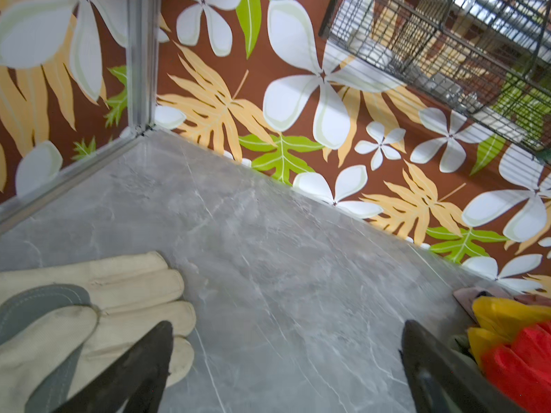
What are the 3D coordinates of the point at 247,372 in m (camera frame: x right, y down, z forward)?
(-0.031, 0.171, 0.259)

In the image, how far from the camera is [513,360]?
0.906 ft

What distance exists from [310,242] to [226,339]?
21.7 centimetres

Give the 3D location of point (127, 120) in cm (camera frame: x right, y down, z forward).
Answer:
(-31.4, -17.2, 50.9)

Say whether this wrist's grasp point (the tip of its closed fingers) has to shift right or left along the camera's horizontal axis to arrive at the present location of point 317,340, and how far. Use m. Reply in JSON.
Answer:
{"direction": "right", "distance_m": 0.053}

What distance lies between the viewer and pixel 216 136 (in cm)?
53.6

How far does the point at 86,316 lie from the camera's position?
227 mm

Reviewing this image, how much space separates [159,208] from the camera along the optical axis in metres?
0.36

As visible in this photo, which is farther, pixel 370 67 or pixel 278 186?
pixel 278 186

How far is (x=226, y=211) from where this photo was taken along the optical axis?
0.41m

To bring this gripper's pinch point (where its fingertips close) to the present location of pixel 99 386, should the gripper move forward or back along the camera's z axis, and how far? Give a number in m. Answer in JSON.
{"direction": "back", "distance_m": 0.029}

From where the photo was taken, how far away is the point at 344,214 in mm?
534

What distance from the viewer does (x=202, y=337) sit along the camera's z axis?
0.27 meters

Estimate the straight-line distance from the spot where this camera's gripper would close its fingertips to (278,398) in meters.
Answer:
0.21

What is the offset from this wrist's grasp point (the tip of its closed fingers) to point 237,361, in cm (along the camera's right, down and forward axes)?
(-4.6, 11.2, 16.8)

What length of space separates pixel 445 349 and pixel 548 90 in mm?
489

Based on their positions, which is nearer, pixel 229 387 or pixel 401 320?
pixel 229 387

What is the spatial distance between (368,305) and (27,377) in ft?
1.30

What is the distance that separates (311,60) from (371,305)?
41.5 centimetres

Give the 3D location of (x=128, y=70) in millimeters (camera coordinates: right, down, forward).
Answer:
(-277, -241, 450)

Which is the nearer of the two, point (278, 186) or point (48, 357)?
point (48, 357)

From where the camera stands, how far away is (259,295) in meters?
0.33

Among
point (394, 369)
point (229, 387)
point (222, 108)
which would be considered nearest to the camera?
point (229, 387)

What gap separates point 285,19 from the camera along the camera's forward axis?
38.6 cm

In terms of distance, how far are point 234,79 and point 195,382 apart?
0.46 metres

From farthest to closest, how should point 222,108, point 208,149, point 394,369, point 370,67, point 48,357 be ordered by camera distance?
point 208,149 → point 222,108 → point 370,67 → point 394,369 → point 48,357

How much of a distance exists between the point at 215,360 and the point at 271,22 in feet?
1.55
